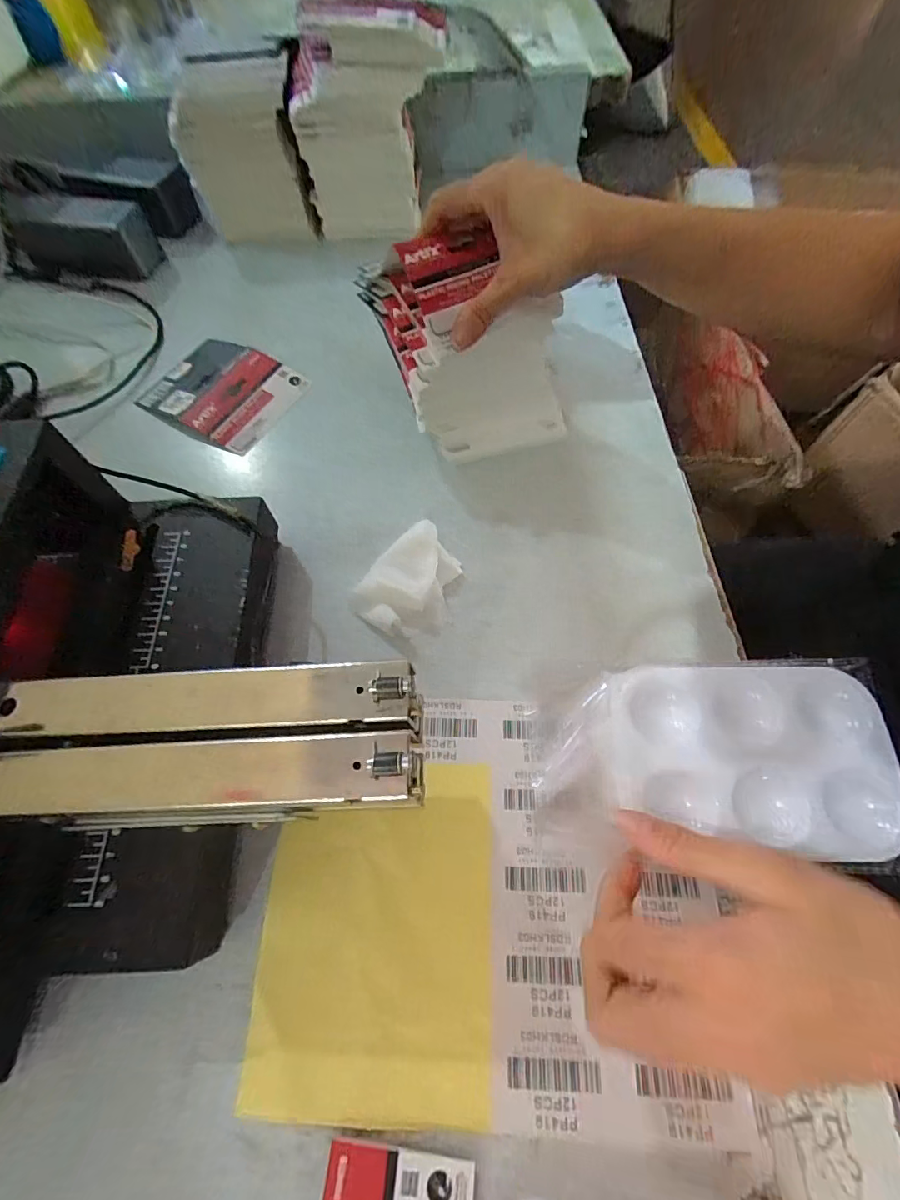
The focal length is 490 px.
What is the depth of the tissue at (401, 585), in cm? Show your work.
Opposite edges: (435, 525), (362, 620)
Physical size ≈ 8.2 cm
Size in the image = sqrt((435 - 362)^2 + (620 - 525)^2) = 120 px
Distance from the camera = focal length * physical size / size in the image = 490 * 8.2 / 120 = 33.5 cm
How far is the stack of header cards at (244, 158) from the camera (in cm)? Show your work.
Opposite edges: (223, 53), (259, 244)
Physical size ≈ 20.0 cm
Size in the image = sqrt((259 - 223)^2 + (244 - 53)^2) = 194 px
Distance from the camera = focal length * physical size / size in the image = 490 * 20.0 / 194 = 50.5 cm
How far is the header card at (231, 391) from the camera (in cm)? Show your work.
Opposite edges: (137, 405), (306, 381)
Physical size ≈ 15.1 cm
Size in the image = sqrt((306 - 137)^2 + (405 - 381)^2) = 171 px
Distance from the camera = focal length * physical size / size in the image = 490 * 15.1 / 171 = 43.3 cm
